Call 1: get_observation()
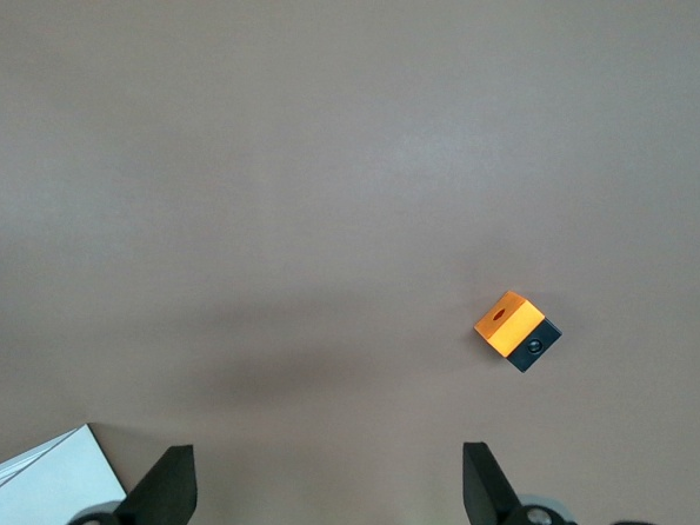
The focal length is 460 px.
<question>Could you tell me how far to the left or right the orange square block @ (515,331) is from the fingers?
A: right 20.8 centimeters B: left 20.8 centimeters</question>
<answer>A: right 20.8 centimeters</answer>
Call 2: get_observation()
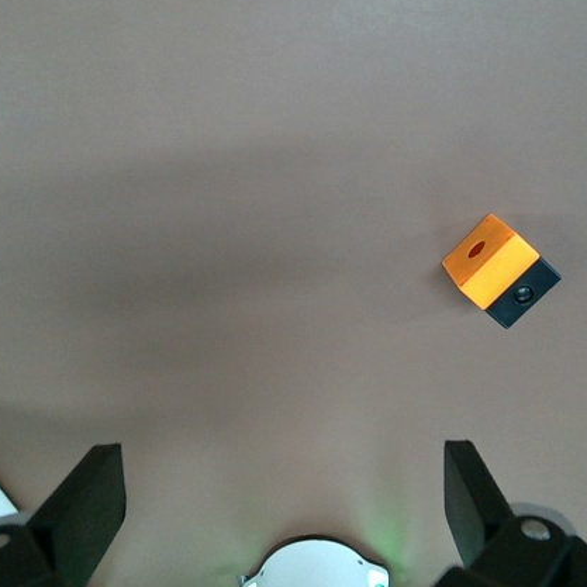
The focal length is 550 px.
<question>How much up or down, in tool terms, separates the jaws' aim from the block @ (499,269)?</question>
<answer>Up 0.6 centimeters.</answer>
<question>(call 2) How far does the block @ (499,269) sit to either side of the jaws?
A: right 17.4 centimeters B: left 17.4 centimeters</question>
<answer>A: right 17.4 centimeters</answer>
